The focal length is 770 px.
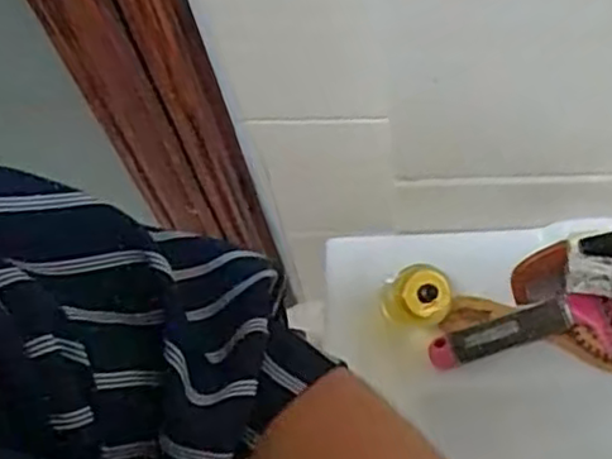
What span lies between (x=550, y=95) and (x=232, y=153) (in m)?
0.522

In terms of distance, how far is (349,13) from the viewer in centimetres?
79.8

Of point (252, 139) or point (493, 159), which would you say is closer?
point (493, 159)

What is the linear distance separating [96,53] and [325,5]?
0.246 m

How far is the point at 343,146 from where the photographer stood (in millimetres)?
1011

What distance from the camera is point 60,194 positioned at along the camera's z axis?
29.2cm

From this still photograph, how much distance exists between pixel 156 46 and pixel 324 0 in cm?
18.0

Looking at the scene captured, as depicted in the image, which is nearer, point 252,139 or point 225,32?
point 225,32

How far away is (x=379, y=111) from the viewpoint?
36.09 inches

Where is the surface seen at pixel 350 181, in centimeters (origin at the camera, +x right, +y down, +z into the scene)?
(6.4, -6.8, 108.6)

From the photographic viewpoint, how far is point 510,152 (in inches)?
21.18

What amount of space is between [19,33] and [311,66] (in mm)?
291

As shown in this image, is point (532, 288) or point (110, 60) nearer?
point (532, 288)

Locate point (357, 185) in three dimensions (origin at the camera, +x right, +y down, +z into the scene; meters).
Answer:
(0.074, -0.063, 1.094)

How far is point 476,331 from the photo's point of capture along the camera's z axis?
1.876 feet

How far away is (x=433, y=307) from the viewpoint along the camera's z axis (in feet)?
1.822

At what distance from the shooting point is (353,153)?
102.3cm

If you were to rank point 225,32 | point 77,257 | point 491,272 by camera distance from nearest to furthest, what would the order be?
point 77,257 → point 491,272 → point 225,32

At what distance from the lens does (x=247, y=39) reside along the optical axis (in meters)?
0.875

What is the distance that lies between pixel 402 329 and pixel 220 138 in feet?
1.370

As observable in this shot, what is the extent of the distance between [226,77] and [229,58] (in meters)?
0.031

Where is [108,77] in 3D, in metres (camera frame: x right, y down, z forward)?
(-0.210, -0.167, 0.882)

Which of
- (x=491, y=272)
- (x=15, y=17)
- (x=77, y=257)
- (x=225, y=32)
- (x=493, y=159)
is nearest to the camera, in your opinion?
(x=77, y=257)
